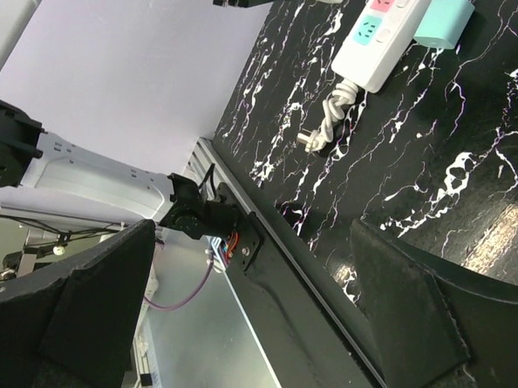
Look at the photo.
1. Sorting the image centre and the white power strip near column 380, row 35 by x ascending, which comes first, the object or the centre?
The centre
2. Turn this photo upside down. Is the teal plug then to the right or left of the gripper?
Left
